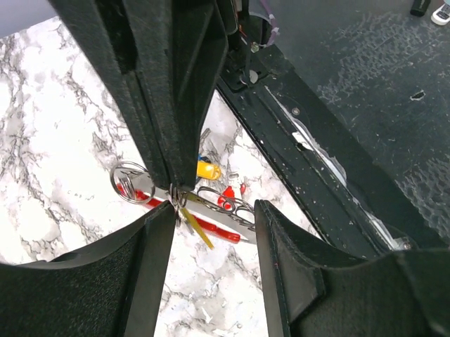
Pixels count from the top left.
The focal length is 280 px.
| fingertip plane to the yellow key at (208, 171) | 17.2 cm. |
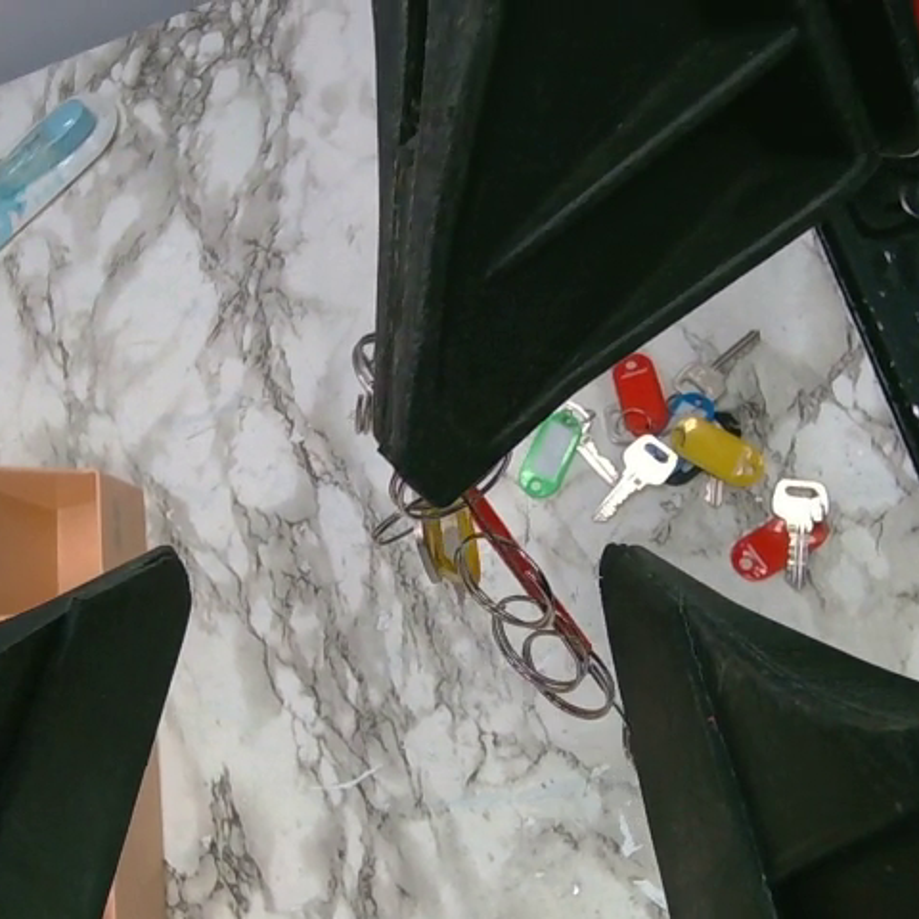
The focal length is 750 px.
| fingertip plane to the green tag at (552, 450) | 18.3 cm. |
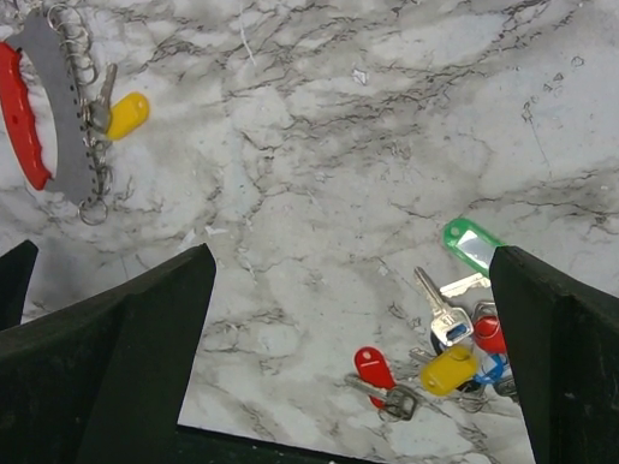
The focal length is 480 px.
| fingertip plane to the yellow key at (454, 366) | 2.5 cm. |
